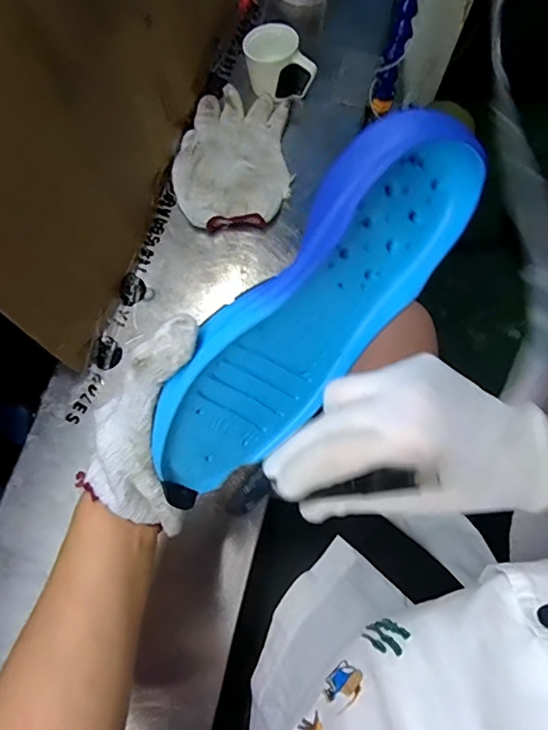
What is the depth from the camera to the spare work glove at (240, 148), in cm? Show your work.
Edges: (228, 84), (228, 227)
Real span across the view: about 16.8 cm
Span in pixels = 227 - 84 = 143 px
Focal length: about 500 px
Distance from the camera = focal length * real span / span in pixels = 500 * 16.8 / 143 = 58.7 cm
